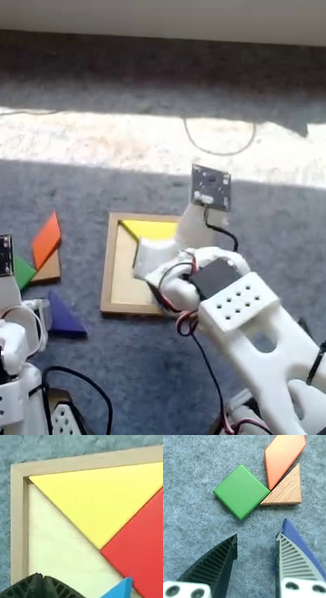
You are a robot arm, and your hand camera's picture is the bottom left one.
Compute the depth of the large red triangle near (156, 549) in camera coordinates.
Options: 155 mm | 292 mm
155 mm
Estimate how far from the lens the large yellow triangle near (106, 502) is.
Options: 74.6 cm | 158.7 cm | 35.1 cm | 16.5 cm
16.5 cm
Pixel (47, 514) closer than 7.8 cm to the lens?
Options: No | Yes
No
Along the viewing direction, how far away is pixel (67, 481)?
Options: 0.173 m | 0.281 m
0.173 m
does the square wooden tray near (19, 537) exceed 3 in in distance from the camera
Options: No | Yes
Yes
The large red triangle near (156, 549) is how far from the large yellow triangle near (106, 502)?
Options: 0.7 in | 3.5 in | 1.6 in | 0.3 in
1.6 in
